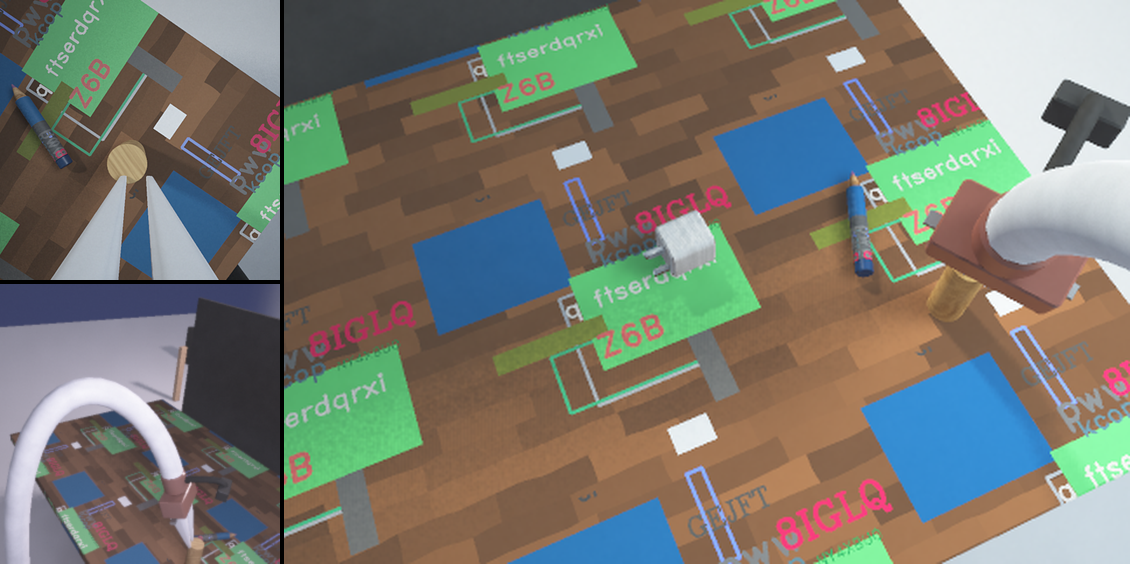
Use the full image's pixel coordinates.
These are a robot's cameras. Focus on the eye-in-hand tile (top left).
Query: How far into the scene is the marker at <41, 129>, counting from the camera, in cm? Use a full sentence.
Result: The camera sees the marker at <41, 129> at a depth of 23.4 cm.
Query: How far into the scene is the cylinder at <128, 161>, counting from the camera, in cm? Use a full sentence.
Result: The camera sees the cylinder at <128, 161> at a depth of 16.6 cm.
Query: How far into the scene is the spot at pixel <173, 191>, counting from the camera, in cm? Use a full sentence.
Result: The camera sees the spot at pixel <173, 191> at a depth of 25.4 cm.
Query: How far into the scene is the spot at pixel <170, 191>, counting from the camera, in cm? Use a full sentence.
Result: The camera sees the spot at pixel <170, 191> at a depth of 25.4 cm.
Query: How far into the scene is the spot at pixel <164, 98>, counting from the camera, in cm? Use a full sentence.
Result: The camera sees the spot at pixel <164, 98> at a depth of 24.9 cm.
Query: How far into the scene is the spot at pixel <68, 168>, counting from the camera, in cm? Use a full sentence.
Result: The camera sees the spot at pixel <68, 168> at a depth of 25.3 cm.
